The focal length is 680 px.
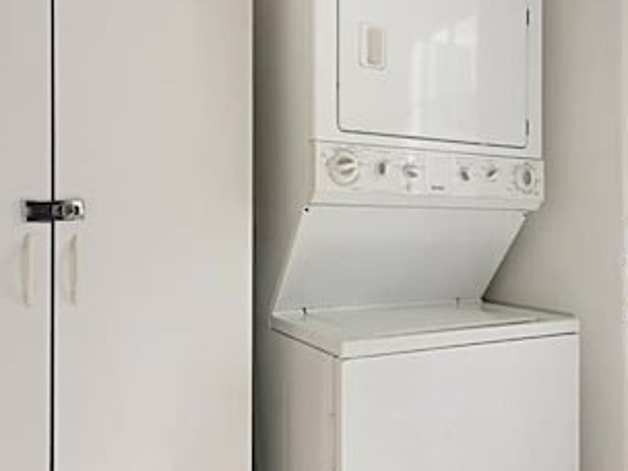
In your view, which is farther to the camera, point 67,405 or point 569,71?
point 569,71

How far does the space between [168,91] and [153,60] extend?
0.24ft

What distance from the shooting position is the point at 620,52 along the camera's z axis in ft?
5.68

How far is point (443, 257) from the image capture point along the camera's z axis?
2008 mm

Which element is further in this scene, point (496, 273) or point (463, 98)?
point (496, 273)

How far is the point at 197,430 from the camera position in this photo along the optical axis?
166cm

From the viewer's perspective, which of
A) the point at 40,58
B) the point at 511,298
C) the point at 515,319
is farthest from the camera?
the point at 511,298

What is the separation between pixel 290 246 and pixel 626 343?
3.05 ft

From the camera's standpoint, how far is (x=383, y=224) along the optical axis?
1819 mm

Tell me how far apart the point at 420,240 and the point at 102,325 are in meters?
0.85

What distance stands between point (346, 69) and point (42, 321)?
0.87 metres

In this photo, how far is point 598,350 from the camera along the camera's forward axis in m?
1.80

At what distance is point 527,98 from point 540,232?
42cm

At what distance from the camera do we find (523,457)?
1.72 meters

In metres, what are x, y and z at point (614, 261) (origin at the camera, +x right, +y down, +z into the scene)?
(0.81, 0.07, 1.75)

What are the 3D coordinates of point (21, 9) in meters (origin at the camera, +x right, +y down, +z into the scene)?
(-0.58, -0.46, 1.51)

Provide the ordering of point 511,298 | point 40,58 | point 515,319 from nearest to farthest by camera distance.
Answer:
point 40,58 < point 515,319 < point 511,298

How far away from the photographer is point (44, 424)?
1527mm

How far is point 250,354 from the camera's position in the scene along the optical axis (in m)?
1.72

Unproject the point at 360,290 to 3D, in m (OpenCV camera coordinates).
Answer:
(0.14, 0.16, 1.99)

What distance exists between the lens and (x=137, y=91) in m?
1.60

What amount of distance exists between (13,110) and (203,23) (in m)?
0.45

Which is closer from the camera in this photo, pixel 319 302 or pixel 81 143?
pixel 81 143
